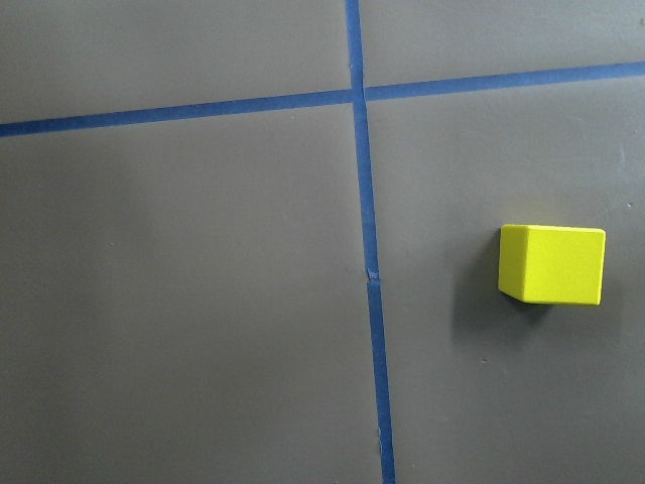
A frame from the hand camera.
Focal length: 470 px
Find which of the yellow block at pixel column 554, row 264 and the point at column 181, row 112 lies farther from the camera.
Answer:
the point at column 181, row 112
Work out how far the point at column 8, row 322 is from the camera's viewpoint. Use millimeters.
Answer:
364 mm
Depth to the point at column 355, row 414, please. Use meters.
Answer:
0.36 m
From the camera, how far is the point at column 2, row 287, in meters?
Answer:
0.36 m
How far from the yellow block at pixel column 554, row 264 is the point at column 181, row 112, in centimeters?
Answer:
28 cm
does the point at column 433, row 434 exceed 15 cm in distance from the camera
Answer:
yes
